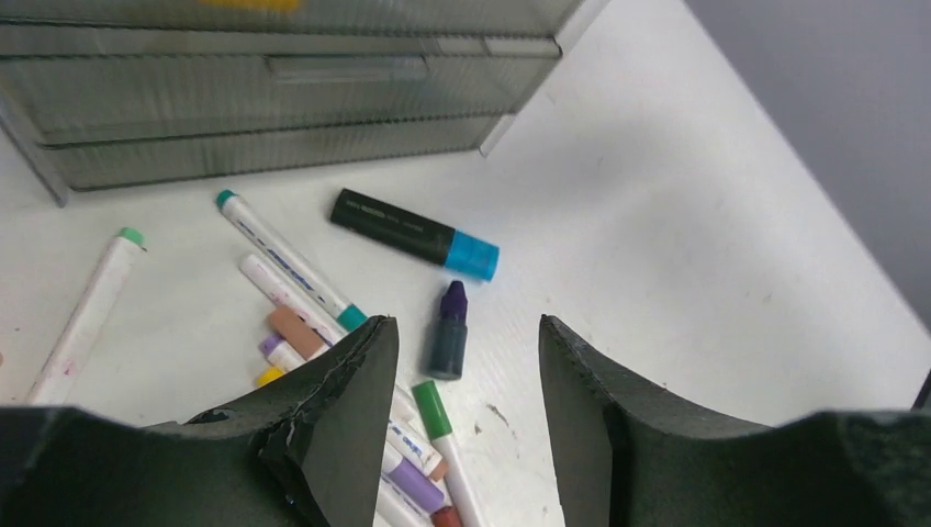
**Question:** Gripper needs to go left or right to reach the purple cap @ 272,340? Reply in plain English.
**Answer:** The side of the gripper that the purple cap @ 272,340 is on is the left.

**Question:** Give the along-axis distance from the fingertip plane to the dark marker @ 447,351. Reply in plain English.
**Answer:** The along-axis distance from the fingertips to the dark marker @ 447,351 works out to 5.4 centimetres.

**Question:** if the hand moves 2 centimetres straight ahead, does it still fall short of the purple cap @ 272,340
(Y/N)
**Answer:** Y

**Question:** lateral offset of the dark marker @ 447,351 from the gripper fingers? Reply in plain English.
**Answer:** The left-right offset of the dark marker @ 447,351 with respect to the end effector is 1.3 centimetres left.

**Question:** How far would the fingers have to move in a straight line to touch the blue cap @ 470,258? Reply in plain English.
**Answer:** From the end effector fingertips to the blue cap @ 470,258 it is 14.7 centimetres.

